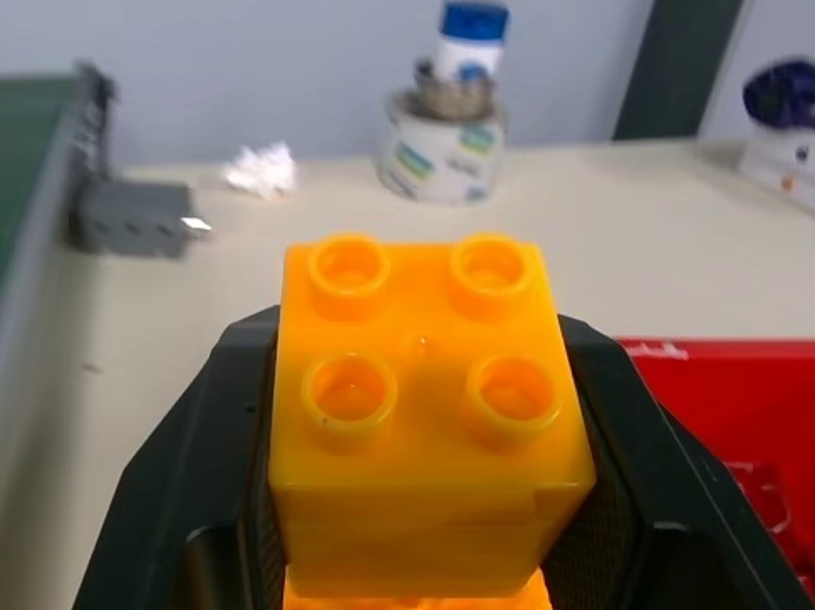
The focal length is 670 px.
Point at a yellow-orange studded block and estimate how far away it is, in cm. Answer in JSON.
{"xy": [431, 468], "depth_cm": 6.3}
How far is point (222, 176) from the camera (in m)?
0.501
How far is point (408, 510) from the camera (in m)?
0.066
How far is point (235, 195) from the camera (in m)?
0.478
